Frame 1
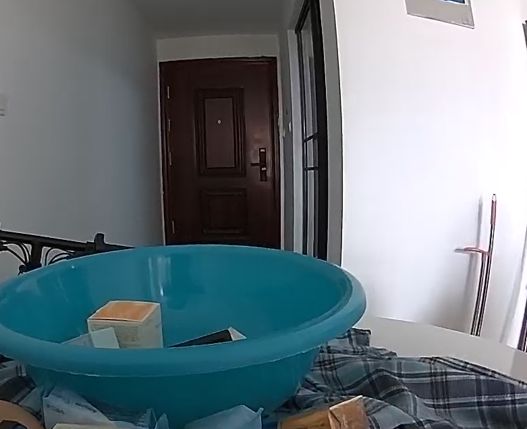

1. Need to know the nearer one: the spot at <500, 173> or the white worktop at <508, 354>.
The white worktop at <508, 354>
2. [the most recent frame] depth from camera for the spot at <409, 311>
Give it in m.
Approximately 1.66 m
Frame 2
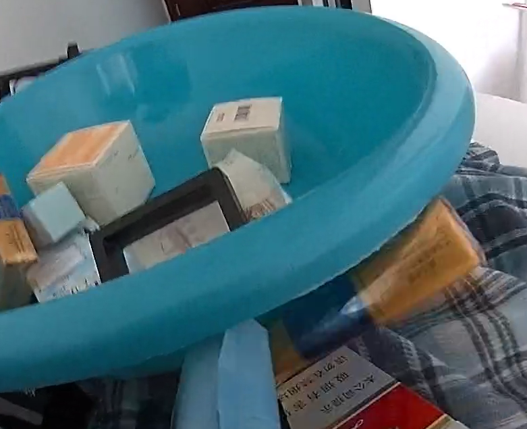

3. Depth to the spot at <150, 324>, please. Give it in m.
Approximately 0.08 m
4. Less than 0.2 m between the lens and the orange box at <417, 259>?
Yes
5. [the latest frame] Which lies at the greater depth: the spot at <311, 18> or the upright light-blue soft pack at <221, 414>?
The spot at <311, 18>
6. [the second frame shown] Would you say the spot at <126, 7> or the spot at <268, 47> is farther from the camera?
The spot at <126, 7>
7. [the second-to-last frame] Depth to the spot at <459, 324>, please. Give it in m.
Approximately 1.67 m
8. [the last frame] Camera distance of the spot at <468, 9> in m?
Approximately 1.23 m
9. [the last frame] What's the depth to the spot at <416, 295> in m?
Approximately 0.12 m
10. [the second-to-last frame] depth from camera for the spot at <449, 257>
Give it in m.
Approximately 1.64 m
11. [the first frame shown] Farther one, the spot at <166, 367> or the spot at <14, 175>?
The spot at <14, 175>
